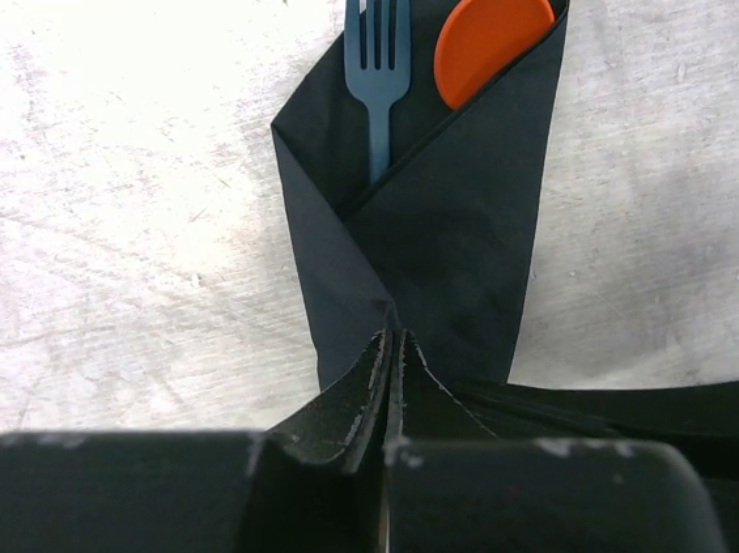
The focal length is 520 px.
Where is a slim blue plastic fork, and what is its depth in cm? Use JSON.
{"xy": [376, 67], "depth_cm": 17.5}
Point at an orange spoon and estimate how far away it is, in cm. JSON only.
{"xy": [504, 15], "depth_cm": 16.0}
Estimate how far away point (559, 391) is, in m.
0.165
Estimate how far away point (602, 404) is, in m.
0.154
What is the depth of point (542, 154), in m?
0.195
